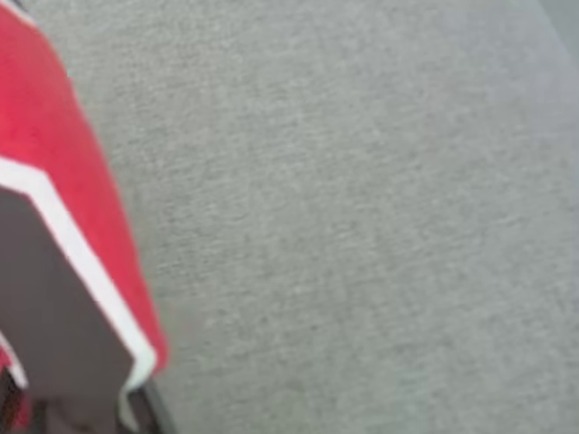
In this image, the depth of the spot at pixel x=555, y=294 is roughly 21.4 cm.
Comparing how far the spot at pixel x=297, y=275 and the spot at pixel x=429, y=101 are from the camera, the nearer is the spot at pixel x=297, y=275.
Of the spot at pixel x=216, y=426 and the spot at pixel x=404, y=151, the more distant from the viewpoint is the spot at pixel x=404, y=151.
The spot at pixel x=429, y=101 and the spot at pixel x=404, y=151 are 2.1 cm apart.
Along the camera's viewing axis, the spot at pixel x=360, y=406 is 18.2 cm out.
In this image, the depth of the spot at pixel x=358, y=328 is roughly 19.1 cm.
